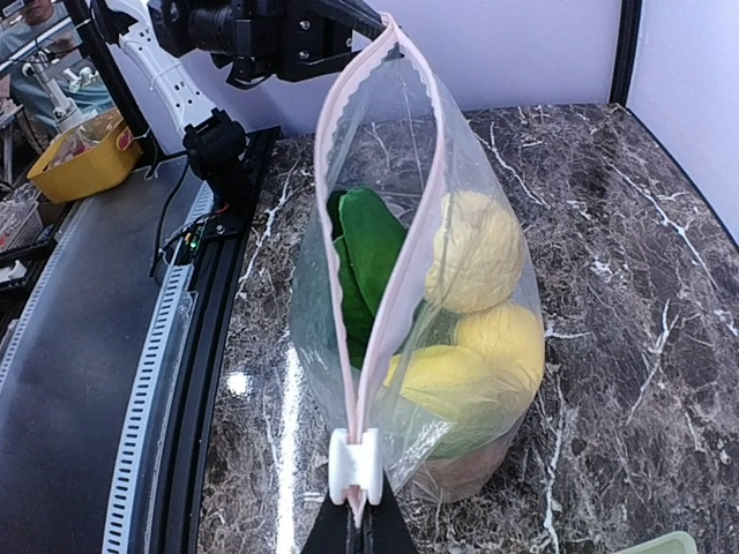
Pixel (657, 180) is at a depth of 48.1 centimeters.
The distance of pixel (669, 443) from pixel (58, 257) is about 100.8 centimeters.
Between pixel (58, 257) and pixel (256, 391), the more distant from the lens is pixel (58, 257).
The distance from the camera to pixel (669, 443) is 27.6 centimeters.
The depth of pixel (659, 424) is 29.1 centimeters.
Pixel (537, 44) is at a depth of 60.2 centimeters.
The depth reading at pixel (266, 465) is 35.1 centimeters.
